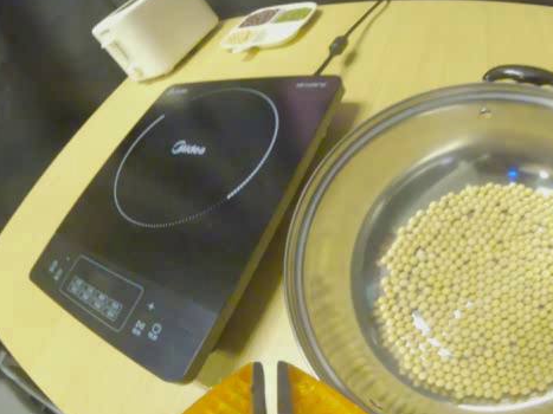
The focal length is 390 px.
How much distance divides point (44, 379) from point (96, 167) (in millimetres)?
360

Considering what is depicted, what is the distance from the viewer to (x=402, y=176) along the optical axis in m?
0.29

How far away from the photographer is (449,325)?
23.5 cm

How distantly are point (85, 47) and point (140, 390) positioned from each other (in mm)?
796

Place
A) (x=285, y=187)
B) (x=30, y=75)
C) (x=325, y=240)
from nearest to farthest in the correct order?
1. (x=325, y=240)
2. (x=285, y=187)
3. (x=30, y=75)

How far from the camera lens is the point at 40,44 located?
67.6 centimetres

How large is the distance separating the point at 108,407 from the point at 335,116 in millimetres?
425

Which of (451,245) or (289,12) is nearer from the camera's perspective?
(451,245)

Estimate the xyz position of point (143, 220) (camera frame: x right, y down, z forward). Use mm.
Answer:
(-124, 14, 339)

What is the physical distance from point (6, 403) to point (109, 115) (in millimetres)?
898

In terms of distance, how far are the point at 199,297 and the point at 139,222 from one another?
116 millimetres

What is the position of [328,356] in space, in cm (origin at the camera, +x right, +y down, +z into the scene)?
(3.1, 10.0, 20.6)

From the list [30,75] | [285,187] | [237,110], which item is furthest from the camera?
[30,75]

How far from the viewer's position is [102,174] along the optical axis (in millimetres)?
414

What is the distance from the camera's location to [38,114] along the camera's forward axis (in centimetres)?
80.8

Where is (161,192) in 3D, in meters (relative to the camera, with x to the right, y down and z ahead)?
(-0.110, -0.016, 0.353)

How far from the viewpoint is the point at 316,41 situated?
0.54m

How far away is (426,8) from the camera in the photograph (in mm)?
504

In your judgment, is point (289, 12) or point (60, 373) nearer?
point (60, 373)

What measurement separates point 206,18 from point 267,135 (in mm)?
485

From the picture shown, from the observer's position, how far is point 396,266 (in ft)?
0.91

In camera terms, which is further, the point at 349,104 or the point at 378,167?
the point at 349,104

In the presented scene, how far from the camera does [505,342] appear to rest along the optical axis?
210 mm
